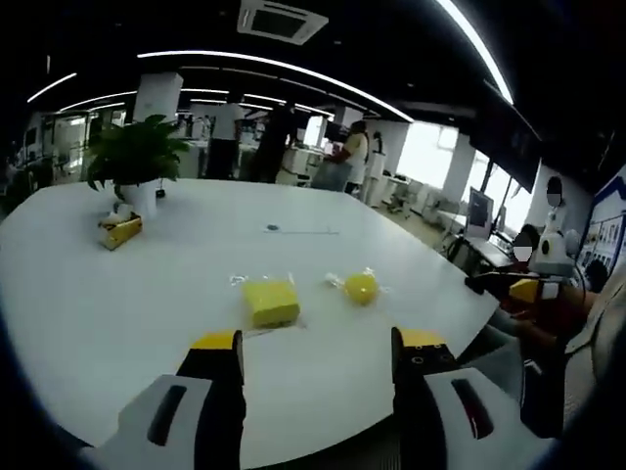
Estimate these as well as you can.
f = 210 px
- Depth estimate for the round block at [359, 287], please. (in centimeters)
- 43.5 cm
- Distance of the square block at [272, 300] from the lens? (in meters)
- 0.336 m
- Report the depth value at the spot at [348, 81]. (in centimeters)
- 375.9 cm
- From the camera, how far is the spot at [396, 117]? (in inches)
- 216.6 in
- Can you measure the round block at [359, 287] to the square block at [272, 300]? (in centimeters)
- 19.5 cm
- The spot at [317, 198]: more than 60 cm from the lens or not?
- yes
